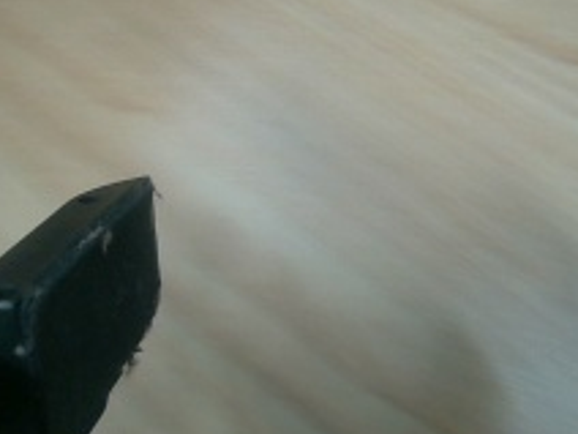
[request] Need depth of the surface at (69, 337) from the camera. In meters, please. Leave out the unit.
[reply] 0.073
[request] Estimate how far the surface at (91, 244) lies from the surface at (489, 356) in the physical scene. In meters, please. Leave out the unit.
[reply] 0.089
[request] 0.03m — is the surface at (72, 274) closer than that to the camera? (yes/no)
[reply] no
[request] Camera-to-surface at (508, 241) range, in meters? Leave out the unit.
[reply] 0.138
